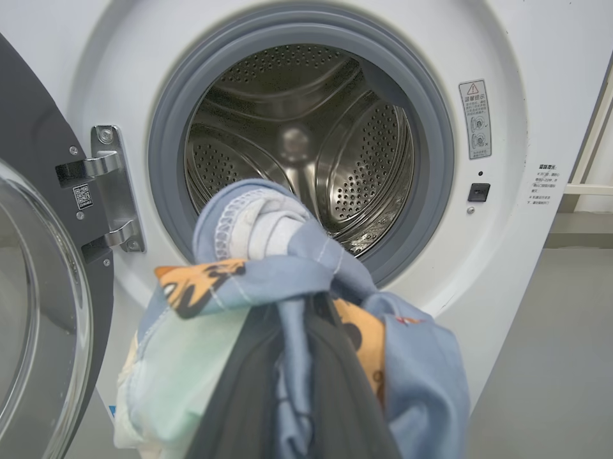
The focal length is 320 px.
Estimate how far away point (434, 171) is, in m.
0.35
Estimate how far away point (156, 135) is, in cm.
30.8
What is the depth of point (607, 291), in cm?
94.6
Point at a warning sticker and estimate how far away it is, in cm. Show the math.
Position in the image: (473, 90)
Opposite edges: (471, 81), (482, 156)
Size in the image = sqrt((482 - 471)**2 + (156 - 81)**2) = 76 px
True size ~ 8.1 cm
Distance from the camera = focal length * true size / size in the image = 320 * 8.1 / 76 = 34.1 cm
